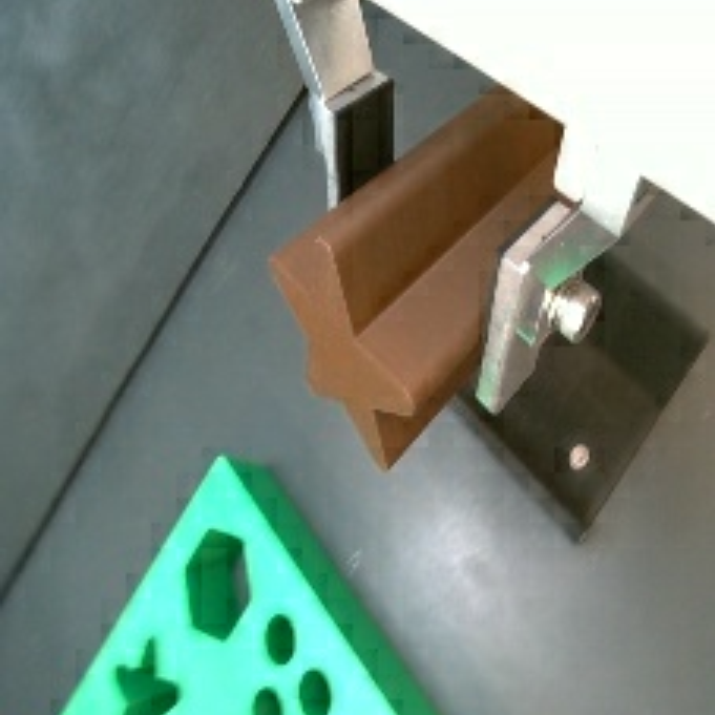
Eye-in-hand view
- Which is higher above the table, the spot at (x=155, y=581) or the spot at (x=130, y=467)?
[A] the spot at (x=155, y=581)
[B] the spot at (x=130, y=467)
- A
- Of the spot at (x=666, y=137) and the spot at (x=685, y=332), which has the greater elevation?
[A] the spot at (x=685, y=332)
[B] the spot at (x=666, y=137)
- B
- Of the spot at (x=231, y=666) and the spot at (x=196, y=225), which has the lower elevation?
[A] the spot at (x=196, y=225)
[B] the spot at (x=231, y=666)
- A
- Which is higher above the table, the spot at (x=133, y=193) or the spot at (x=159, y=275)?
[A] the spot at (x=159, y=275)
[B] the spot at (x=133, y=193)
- B
